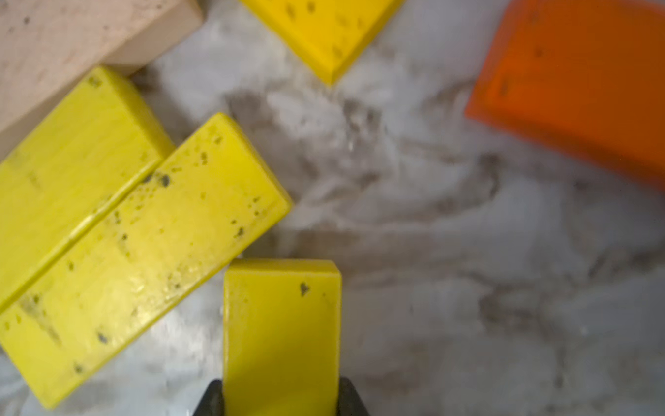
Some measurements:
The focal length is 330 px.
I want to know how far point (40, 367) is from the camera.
8 cm.
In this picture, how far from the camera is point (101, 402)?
10 cm.
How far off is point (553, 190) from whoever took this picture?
10 cm.
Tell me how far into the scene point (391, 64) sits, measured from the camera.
9 cm.
